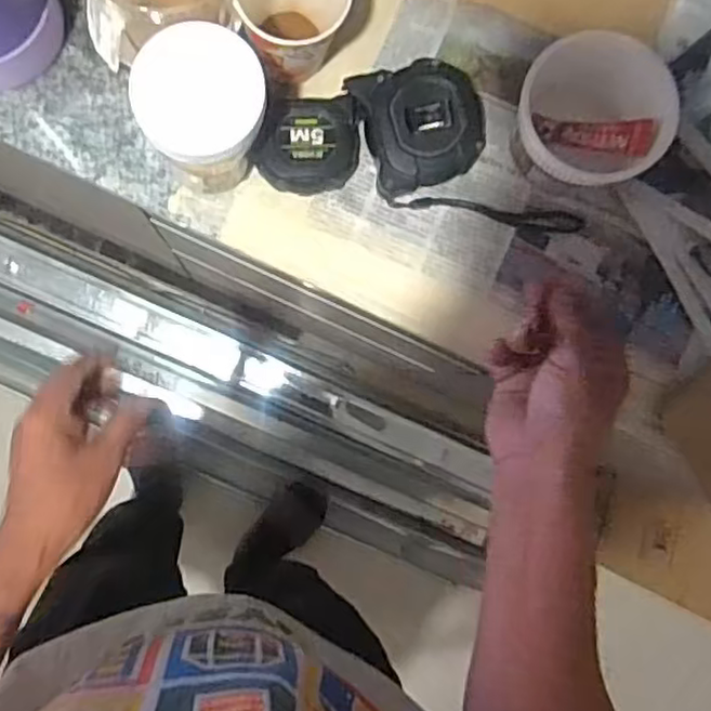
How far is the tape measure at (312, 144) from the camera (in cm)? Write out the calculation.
Edge pixels: (253, 149), (360, 148)
Physical size ≈ 7.5 cm
Size in pixels = √((360 − 253)² + (149 − 148)²) = 107 px
Focal length ≈ 720 px
Distance from the camera = focal length × physical size ÷ size in pixels = 720 × 7.5 ÷ 107 = 50.5 cm
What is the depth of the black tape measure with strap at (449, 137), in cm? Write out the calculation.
Edge pixels: (344, 81), (584, 226)
Physical size ≈ 19.3 cm
Size in pixels = √((584 − 344)² + (226 − 81)²) = 280 px
Distance from the camera = focal length × physical size ÷ size in pixels = 720 × 19.3 ÷ 280 = 49.6 cm
